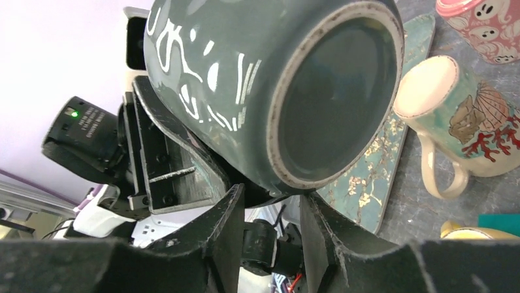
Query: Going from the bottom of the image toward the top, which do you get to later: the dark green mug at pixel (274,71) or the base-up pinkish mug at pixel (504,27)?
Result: the base-up pinkish mug
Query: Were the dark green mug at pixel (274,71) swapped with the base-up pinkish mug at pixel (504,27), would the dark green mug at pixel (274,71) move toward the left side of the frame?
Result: no
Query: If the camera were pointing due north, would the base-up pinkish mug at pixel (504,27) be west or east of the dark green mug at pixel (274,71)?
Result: east
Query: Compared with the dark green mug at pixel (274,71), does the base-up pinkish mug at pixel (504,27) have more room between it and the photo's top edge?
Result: no
